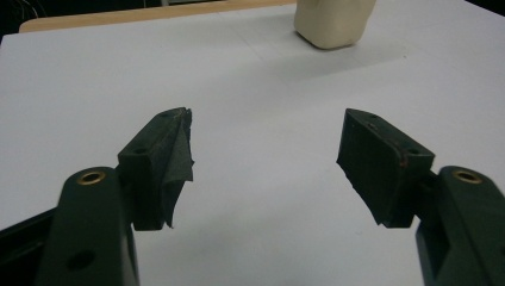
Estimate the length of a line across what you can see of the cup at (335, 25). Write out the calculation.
Actual span ≈ 9.5 cm
Edges: (294, 25), (366, 25)
Span in pixels = 366 - 294 = 72 px
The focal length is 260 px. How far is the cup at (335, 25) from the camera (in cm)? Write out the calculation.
Distance = focal length × actual span / span in pixels = 260 × 9.5 / 72 = 34.3 cm
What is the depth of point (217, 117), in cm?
24.6
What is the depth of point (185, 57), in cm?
31.5
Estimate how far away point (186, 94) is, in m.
0.266
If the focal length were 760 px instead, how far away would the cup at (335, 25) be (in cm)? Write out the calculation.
Distance = focal length × actual span / span in pixels = 760 × 9.5 / 72 = 100.3 cm
